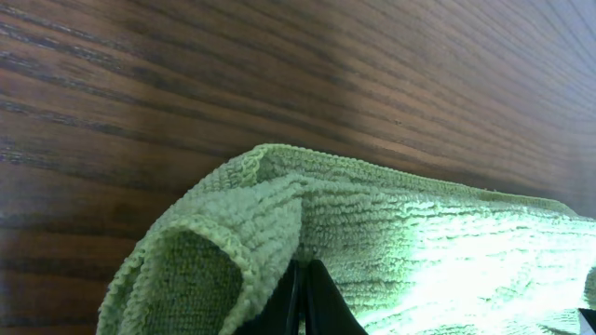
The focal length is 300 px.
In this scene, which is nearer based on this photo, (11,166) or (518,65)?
(11,166)

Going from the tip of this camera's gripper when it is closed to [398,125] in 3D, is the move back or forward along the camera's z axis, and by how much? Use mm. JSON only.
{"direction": "forward", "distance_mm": 33}

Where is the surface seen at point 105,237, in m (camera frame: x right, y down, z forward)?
(-0.047, 0.017, 0.073)

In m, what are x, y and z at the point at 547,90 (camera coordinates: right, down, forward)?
(0.175, -0.055, 0.212)

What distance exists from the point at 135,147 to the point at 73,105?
0.016 meters

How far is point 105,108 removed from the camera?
2.81 inches

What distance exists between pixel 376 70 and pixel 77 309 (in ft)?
0.394

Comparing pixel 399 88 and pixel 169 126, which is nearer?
pixel 169 126

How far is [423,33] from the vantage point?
134mm

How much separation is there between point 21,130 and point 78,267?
33 millimetres

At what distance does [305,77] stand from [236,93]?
0.026 metres

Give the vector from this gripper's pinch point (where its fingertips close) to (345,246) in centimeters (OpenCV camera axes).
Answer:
(1.6, -0.7, 0.8)

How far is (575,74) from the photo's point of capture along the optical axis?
0.241 metres

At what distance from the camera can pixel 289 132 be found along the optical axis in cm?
9.9

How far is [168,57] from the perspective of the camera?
0.078m

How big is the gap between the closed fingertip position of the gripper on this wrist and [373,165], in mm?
53

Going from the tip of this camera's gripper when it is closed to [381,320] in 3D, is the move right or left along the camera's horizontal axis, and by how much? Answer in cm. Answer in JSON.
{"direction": "right", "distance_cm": 3.3}

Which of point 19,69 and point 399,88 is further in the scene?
point 399,88

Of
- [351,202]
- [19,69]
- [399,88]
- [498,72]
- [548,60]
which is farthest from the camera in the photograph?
[548,60]

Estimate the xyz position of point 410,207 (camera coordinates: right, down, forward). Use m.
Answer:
(0.042, 0.015, 0.116)

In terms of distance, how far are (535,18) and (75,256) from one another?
0.268 meters

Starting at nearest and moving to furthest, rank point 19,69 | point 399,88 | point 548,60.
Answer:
point 19,69, point 399,88, point 548,60

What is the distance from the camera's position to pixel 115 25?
71 mm

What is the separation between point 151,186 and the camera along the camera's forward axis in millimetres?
77

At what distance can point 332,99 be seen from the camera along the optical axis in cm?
10.8

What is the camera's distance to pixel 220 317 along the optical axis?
0.266ft

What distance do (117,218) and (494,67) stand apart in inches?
7.66
